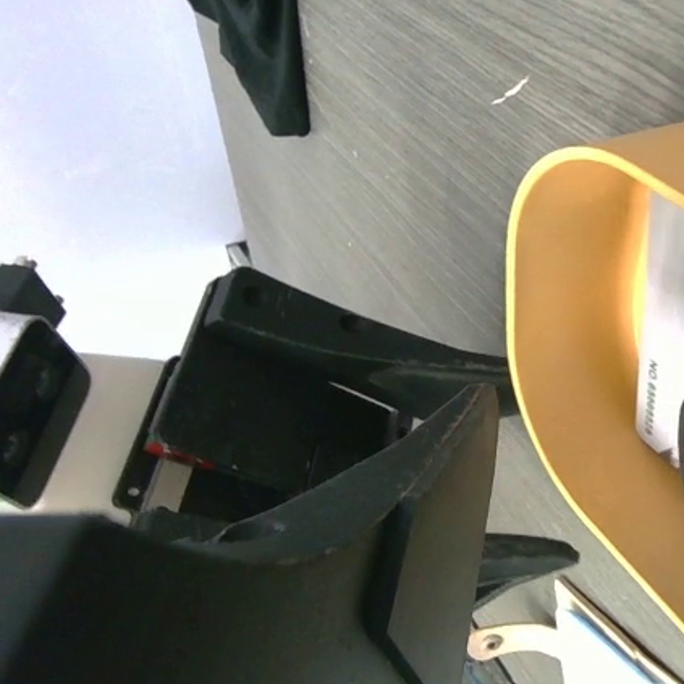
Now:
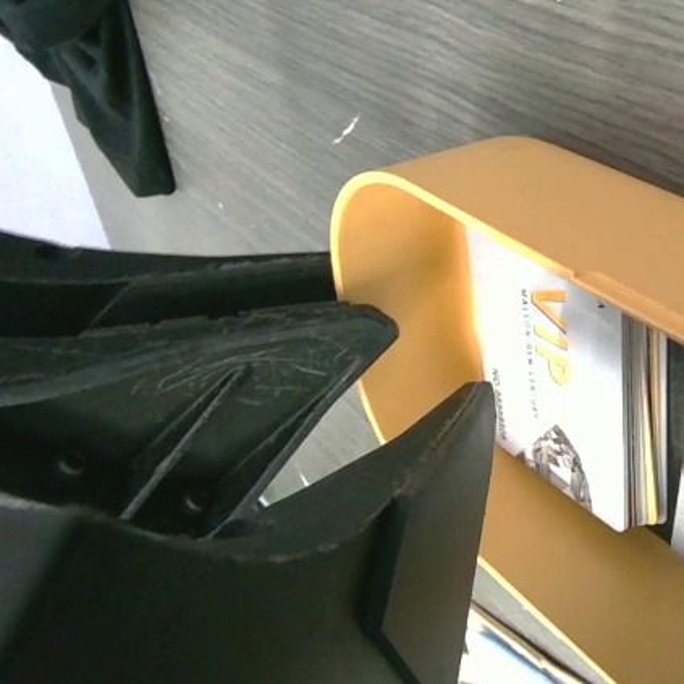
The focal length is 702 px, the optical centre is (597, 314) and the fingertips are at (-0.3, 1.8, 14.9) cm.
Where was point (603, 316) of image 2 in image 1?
out of view
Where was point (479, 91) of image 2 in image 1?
[679, 65]
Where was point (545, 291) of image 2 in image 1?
out of view
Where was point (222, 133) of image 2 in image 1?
[368, 80]
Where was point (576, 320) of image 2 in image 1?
out of view
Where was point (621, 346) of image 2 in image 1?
out of view
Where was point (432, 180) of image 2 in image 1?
[644, 161]
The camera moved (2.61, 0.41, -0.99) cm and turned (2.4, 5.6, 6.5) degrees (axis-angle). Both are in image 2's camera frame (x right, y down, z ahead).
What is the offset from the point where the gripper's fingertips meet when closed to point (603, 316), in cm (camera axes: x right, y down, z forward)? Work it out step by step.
Match in image 1: out of view, so can't triangulate
Depth ≈ 14.7 cm
Right of the camera = (x - centre x) · depth / focal length = (603 - 597) · 14.7 / 702 = 0.1 cm
Down from the camera = (y - centre y) · depth / focal length = (316 - 314) · 14.7 / 702 = 0.0 cm
From the fingertips = (right, down, depth) - fingertips = (0.1, 0.0, 14.7) - (-0.3, 1.8, 14.9) = (0.4, -1.8, -0.2) cm
Between the fingers? maybe
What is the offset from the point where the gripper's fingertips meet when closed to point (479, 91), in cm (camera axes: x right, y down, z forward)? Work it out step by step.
Match in image 1: (679, 65)
Lens distortion: small
Corrected for the turn = (679, 65) rotated by (-2.4, -5.6, -6.5) degrees = (583, 95)
Shift in x = 583 - 479 = 104 px
Pixels from centre = 583 - 597 = -14 px
Depth = (focal length · move right - pixels from centre · move ahead) / shift = (702 · 2.61 - (-14) · (-0.99)) / 104 = (1832.22 - 13.86) / 104 = 1818.36 / 104 = 17.5 cm
Right of the camera = (x - centre x) · depth / focal length = (479 - 597) · 17.5 / 702 = -2.9 cm
Down from the camera = (y - centre y) · depth / focal length = (91 - 314) · 17.5 / 702 = -5.6 cm
From the fingertips = (right, down, depth) - fingertips = (-2.9, -5.6, 17.5) - (-0.3, 1.8, 14.9) = (-2.6, -7.4, 2.6) cm
Between the fingers? no
